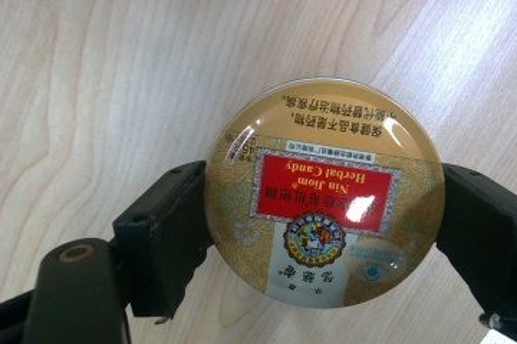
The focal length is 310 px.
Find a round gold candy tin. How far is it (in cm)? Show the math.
Location: (323, 187)
Edge pixels: (206, 193), (443, 193)
Size in pixels = 443 - 206 = 237 px
True size ~ 6.7 cm
Distance from the camera = focal length * true size / size in pixels = 310 * 6.7 / 237 = 8.8 cm
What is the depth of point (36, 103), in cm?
15.1
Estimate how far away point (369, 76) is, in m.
0.141
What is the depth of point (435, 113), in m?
0.142
